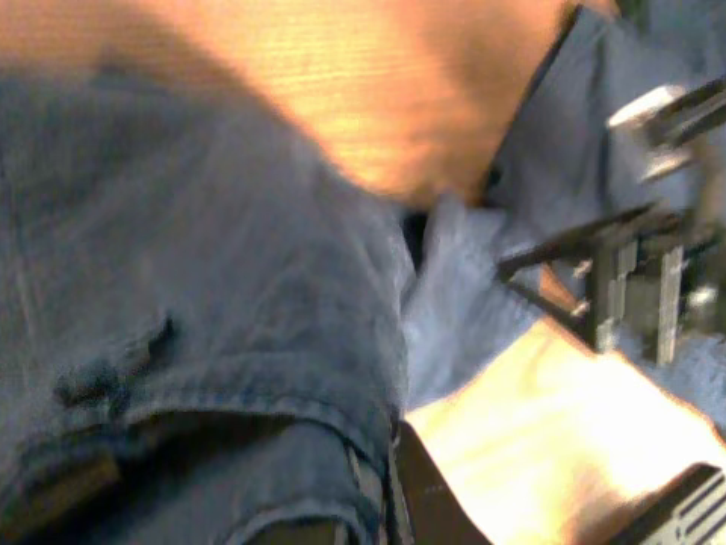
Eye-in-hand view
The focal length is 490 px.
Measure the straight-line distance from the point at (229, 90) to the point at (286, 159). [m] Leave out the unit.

0.071

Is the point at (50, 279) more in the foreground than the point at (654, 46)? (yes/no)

Yes

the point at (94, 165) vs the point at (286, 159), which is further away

point at (286, 159)

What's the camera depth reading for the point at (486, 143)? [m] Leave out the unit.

0.437

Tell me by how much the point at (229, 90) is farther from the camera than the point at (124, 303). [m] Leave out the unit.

0.077

